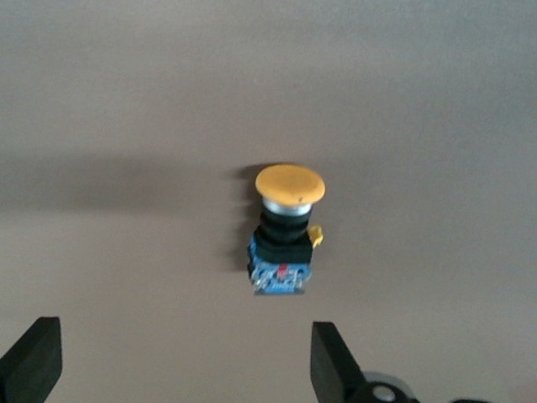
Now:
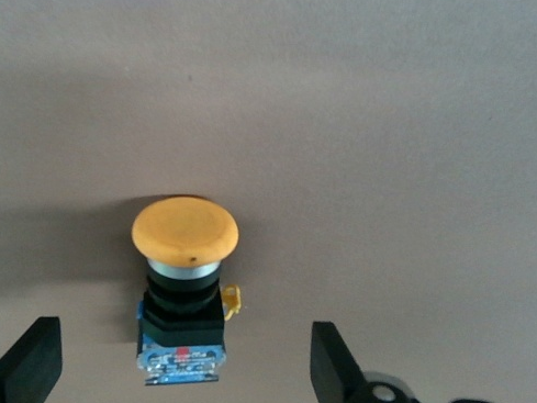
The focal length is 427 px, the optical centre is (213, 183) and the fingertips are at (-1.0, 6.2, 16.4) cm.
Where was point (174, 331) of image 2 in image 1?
[278, 253]
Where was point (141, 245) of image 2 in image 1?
[261, 191]
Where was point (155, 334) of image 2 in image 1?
[264, 255]
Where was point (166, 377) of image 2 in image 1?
[269, 288]
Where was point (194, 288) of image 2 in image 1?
[294, 222]
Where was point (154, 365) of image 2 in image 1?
[262, 278]
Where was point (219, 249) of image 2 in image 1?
[315, 195]
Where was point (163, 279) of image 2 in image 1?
[272, 215]
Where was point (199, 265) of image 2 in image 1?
[300, 205]
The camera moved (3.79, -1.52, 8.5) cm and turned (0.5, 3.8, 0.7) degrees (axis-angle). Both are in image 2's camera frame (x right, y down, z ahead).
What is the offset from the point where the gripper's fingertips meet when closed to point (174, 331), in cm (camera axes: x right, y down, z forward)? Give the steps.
In image 1: (278, 253)
Lens distortion: small
With the camera's turn undone = (278, 253) rotated by (-0.5, -3.8, -0.7) degrees = (250, 256)
Parallax in x = 250 - 174 = 76 px
Pixels from centre = 250 - 213 = 37 px
Depth = (focal length · move right - pixels from centre · move ahead) / parallax = (427 · 3.79 - 37 · 8.5) / 76 = (1618.33 - 314.5) / 76 = 1303.83 / 76 = 17.2 cm
Right of the camera = (x - centre x) · depth / focal length = (174 - 213) · 17.2 / 427 = -1.6 cm
Down from the camera = (y - centre y) · depth / focal length = (331 - 183) · 17.2 / 427 = 6.0 cm
From the fingertips = (right, down, depth) - fingertips = (-1.6, 6.0, 17.2) - (-1.0, 6.2, 16.4) = (-0.6, -0.2, 0.8) cm
Between the fingers? maybe
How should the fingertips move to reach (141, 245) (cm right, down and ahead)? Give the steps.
In image 1: (261, 191)
Lens distortion: small
With the camera's turn undone = (261, 191) rotated by (-0.5, -3.8, -0.7) degrees = (233, 194)
Parallax in x = 233 - 141 = 92 px
Pixels from centre = 233 - 213 = 20 px
Depth = (focal length · move right - pixels from centre · move ahead) / parallax = (427 · 3.79 - 20 · 8.5) / 92 = (1618.33 - 170) / 92 = 1448.33 / 92 = 15.7 cm
Right of the camera = (x - centre x) · depth / focal length = (141 - 213) · 15.7 / 427 = -2.6 cm
Down from the camera = (y - centre y) · depth / focal length = (245 - 183) · 15.7 / 427 = 2.3 cm
From the fingertips = (right, down, depth) - fingertips = (-2.6, 2.3, 15.7) - (-1.0, 6.2, 16.4) = (-1.6, -3.9, -0.7) cm
Between the fingers? no
